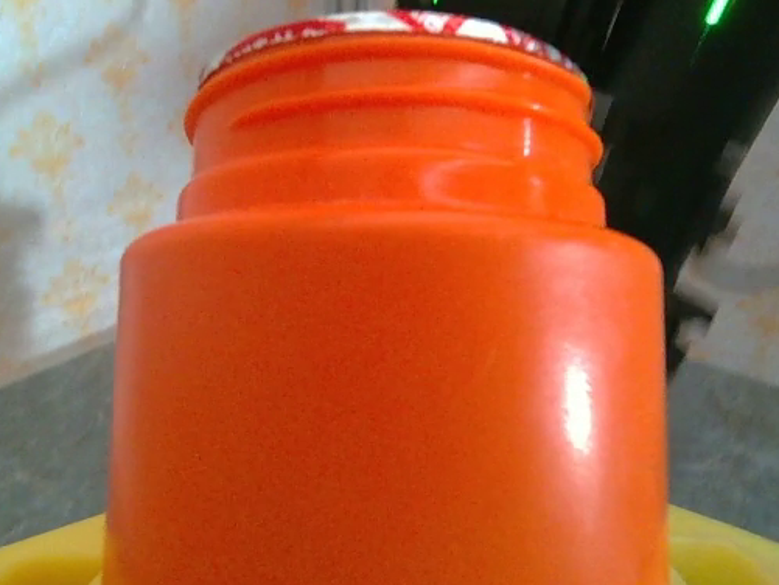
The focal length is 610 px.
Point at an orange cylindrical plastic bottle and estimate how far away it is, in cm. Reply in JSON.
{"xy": [389, 445], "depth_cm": 4.9}
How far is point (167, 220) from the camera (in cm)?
59.3
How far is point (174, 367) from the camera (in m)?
0.054
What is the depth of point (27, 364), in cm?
50.7
